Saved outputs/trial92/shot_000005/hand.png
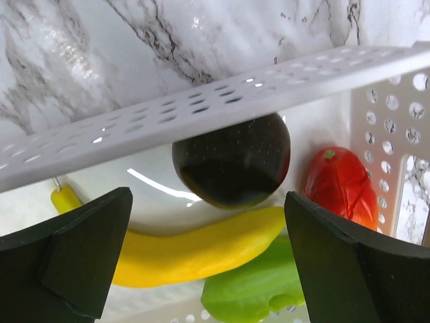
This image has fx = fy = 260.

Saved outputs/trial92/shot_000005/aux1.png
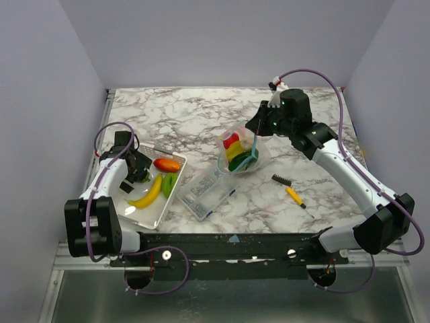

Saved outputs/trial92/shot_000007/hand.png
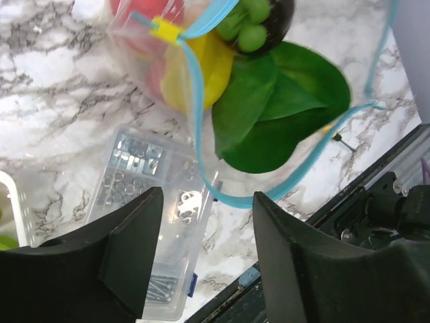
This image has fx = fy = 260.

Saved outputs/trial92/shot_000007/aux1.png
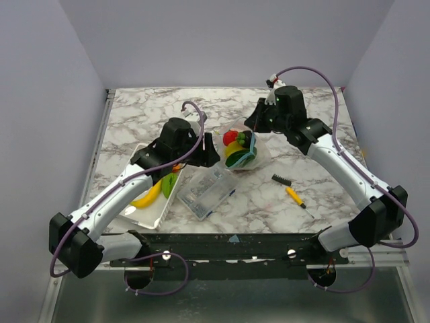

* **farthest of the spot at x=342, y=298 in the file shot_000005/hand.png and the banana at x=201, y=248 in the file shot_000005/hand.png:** the banana at x=201, y=248 in the file shot_000005/hand.png
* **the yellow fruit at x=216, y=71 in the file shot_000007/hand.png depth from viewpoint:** 217 millimetres
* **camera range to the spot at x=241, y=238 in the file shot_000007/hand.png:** 393 millimetres
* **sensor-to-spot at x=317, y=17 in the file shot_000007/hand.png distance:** 474 millimetres
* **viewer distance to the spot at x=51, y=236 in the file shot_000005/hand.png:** 81 millimetres
